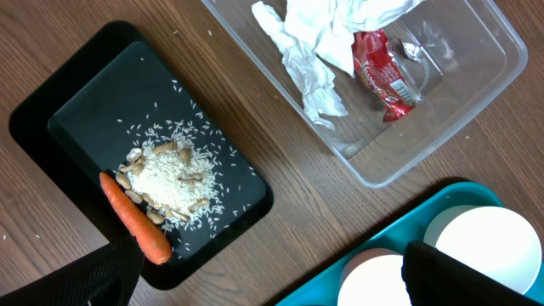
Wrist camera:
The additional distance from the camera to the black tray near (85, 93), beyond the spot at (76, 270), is 0.265 m.
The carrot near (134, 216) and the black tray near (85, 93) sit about 0.160 m from each other.
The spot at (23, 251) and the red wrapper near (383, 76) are 0.505 m apart.
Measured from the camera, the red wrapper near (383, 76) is 0.311 m away.
